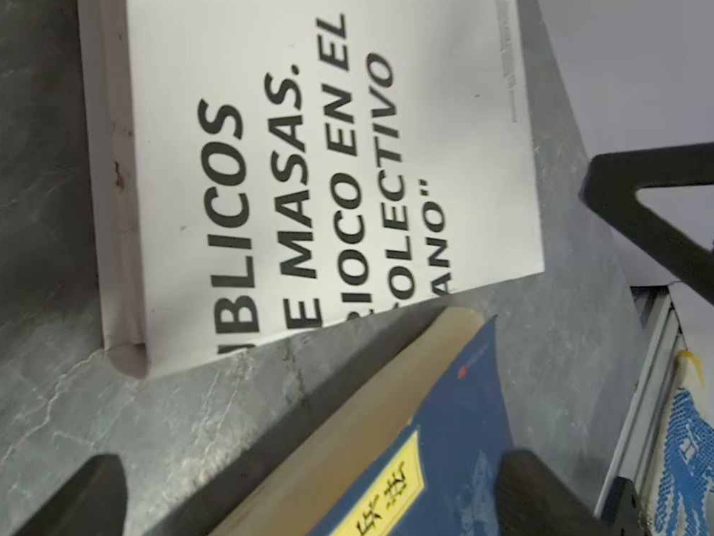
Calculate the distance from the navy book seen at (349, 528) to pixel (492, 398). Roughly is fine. That's roughly 113mm.
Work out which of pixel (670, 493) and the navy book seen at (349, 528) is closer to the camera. The navy book seen at (349, 528) is the nearer one.
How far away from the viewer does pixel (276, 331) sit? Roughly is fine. 154mm, roughly.
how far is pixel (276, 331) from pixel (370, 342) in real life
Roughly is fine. Around 94mm.
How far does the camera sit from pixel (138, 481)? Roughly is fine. Its depth is about 161mm.
